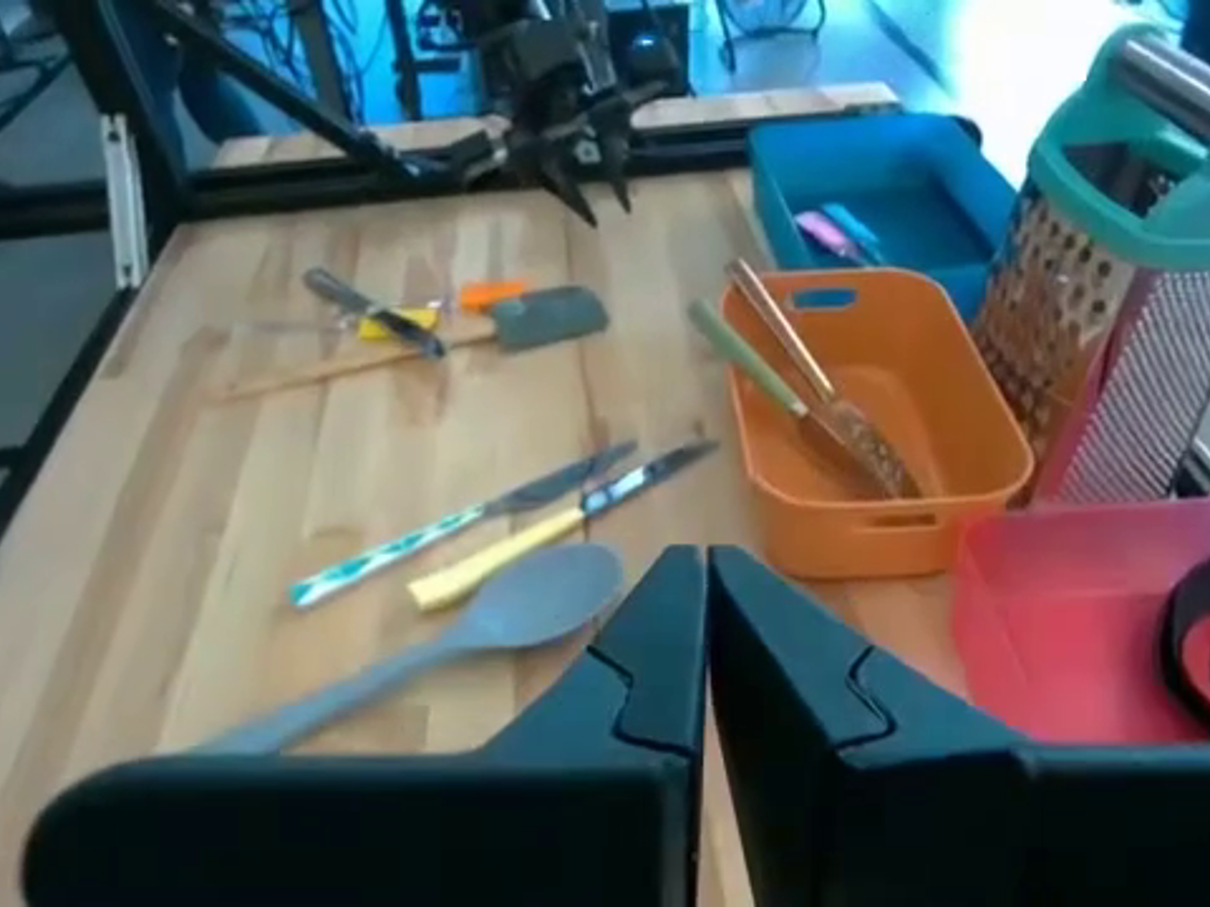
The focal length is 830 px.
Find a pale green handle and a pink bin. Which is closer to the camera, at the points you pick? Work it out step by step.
Pale green handle: at (707, 318), depth: about 52.1 cm
Pink bin: at (1065, 570), depth: about 43.4 cm
Depths: 43.4 < 52.1
Answer: pink bin
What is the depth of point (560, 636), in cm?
42.6
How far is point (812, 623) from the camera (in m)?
0.082
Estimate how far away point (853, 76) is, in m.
3.167
